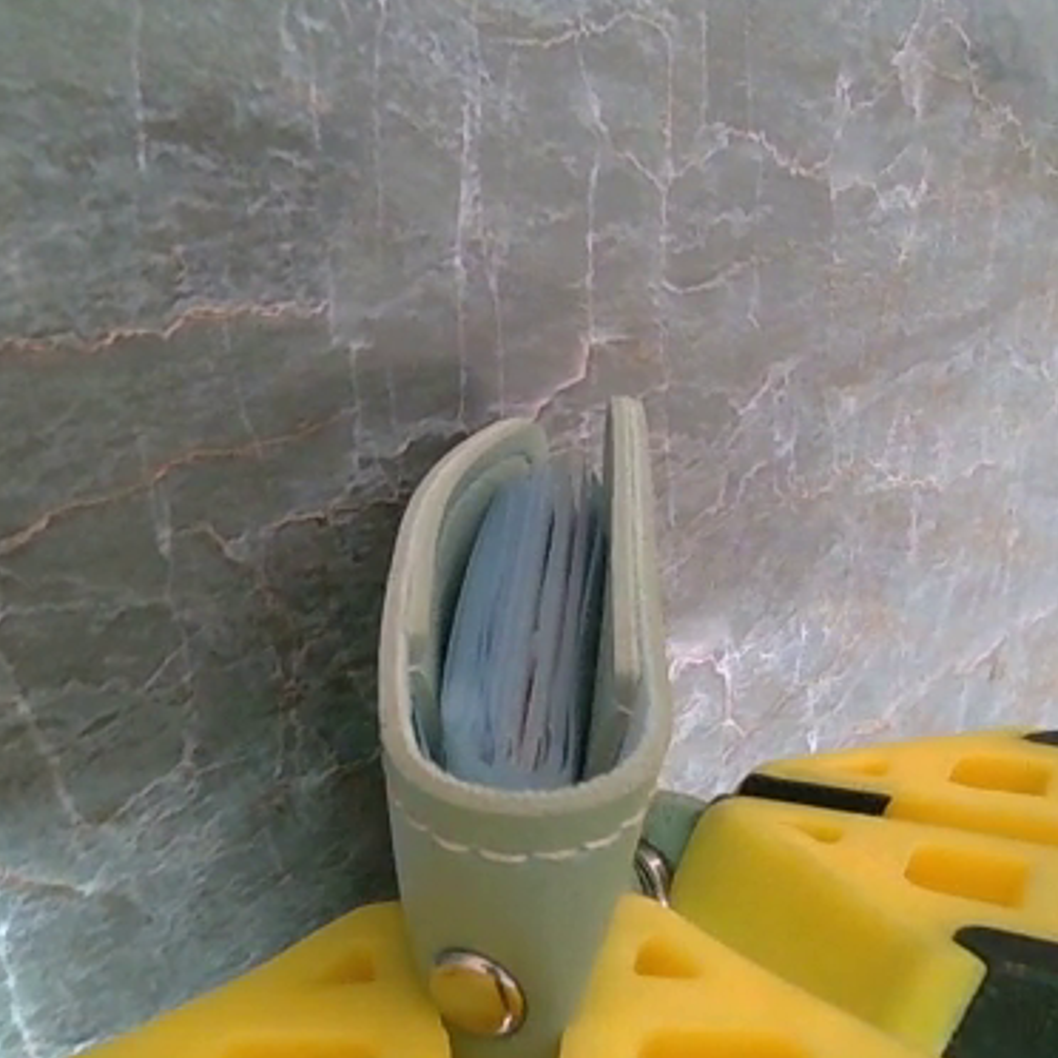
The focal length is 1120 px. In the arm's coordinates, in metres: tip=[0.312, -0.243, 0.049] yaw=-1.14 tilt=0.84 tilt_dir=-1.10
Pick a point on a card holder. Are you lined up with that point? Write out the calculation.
Card holder: at (416, 641)
Going straight down, the gripper lands at: (237, 796)
Gap right in the picture ≈ 0.001 m
Gap up in the picture ≈ 0.028 m
Picture right, in the arm's axes = (cos(yaw), sin(yaw)) = (cos(-1.14), sin(-1.14)) = (0.418, -0.909)
Picture up, in the arm's axes = (-sin(yaw), cos(yaw)) = (0.909, 0.418)
Move = gap right * picture right + gap up * picture up = 0.001 * (0.418, -0.909) + 0.028 * (0.909, 0.418) = (0.026, 0.011) m
Goal = tip + move = (0.312, -0.243) + (0.026, 0.011) = (0.338, -0.232) m
Length of the move = sqrt(0.026^2 + 0.011^2) = 0.028 m
Lined up (within 0.02 m)? 0.028 >= 0.02, so no
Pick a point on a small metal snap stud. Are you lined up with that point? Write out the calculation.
Small metal snap stud: at (476, 991)
Going straight down, the gripper lands at: (237, 796)
Gap right in the picture ≈ -0.015 m (as if seen from straight overhead; perspective puts the point's pixel right of the landing spot)
Gap up in the picture ≈ 0.017 m (as if seen from straight overhead; perspective puts the point's pixel below the landing spot)
Picture right, in the arm's axes = (cos(yaw), sin(yaw)) = (cos(-1.14), sin(-1.14)) = (0.418, -0.909)
Picture up, in the arm's axes = (-sin(yaw), cos(yaw)) = (0.909, 0.418)
Move = gap right * picture right + gap up * picture up = -0.015 * (0.418, -0.909) + 0.017 * (0.909, 0.418) = (0.009, 0.021) m
Goal = tip + move = (0.312, -0.243) + (0.009, 0.021) = (0.321, -0.222) m
Length of the move = sqrt(0.009^2 + 0.021^2) = 0.023 m
Lined up (within 0.02 m)? 0.023 >= 0.02, so no
